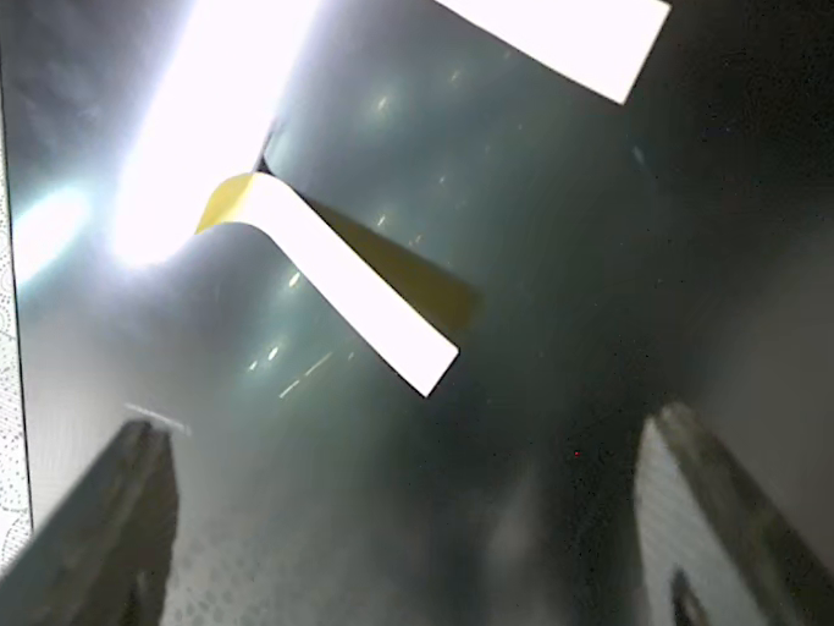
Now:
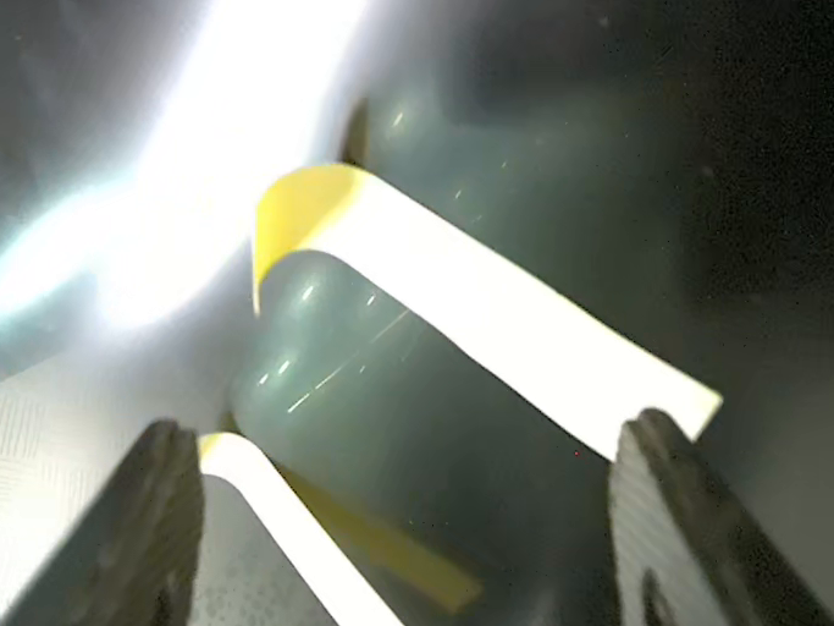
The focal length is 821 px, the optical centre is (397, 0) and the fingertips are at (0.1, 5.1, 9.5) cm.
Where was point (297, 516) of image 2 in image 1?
[324, 240]
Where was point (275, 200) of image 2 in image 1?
out of view
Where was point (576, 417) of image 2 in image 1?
[570, 67]
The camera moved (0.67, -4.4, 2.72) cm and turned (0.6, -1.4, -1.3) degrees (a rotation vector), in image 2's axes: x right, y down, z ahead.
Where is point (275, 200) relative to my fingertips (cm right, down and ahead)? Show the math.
Match in image 1: out of view, so can't triangulate
Depth by eye: about 12.9 cm
Right of the camera: about -1.9 cm
Down from the camera: about 2.9 cm
Offset = (right, down, depth) - fingertips = (-1.9, 2.9, 12.9) - (0.1, 5.1, 9.5) = (-2.0, -2.2, 3.4) cm
Between the fingers? no
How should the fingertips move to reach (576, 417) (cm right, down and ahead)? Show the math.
Match in image 1: (570, 67)
Lens distortion: small
Corrected for the turn = (570, 67) rotated by (-0.6, 1.4, 1.3) degrees = (590, 80)
Shift in y = 80 - 417 = -337 px
Pixels from centre = 80 - 0 = 80 px
Depth = (focal length * move down - pixels from centre * move ahead) / shift = (821 * (-4.4) - 80 * 2.72) / (-337) = (-3612.4 - 217.6) / (-337) = -3830 / (-337) = 11.4 cm
Right of the camera: about 2.5 cm
Down from the camera: about 5.4 cm
Offset = (right, down, depth) - fingertips = (2.5, 5.4, 11.4) - (0.1, 5.1, 9.5) = (2.4, 0.3, 1.9) cm
Between the fingers? no
